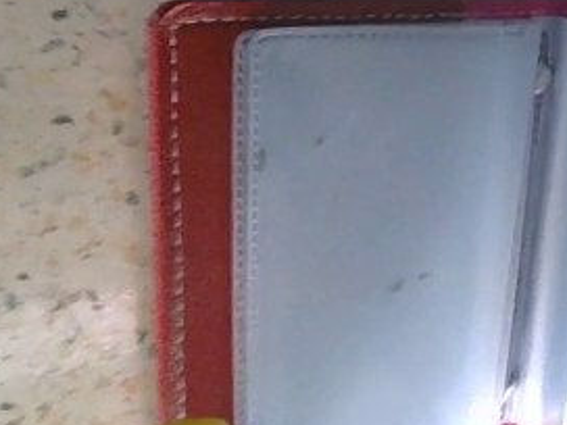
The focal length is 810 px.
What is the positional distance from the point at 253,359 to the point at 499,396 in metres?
0.06

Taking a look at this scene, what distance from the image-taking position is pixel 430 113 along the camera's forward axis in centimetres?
14.3

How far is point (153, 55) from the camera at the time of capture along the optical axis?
0.12 metres

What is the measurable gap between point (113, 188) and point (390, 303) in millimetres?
55

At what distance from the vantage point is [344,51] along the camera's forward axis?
0.437 ft

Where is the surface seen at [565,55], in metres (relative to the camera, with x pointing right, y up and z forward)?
(0.055, 0.031, 0.152)

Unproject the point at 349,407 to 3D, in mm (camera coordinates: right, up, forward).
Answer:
(13, -37, 157)

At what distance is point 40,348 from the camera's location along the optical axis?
0.14 meters

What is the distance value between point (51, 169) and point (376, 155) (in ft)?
0.17

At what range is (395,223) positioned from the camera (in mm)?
148

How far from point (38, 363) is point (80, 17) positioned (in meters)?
0.06

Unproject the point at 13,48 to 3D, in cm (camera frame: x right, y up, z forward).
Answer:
(-3.8, 2.4, 12.1)

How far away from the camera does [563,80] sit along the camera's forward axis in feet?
0.50

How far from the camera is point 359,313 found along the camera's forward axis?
151 mm

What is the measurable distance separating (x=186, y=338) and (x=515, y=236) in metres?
0.07

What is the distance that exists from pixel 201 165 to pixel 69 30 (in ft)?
0.09

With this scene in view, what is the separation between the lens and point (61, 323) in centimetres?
13.9

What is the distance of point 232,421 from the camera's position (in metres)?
0.15
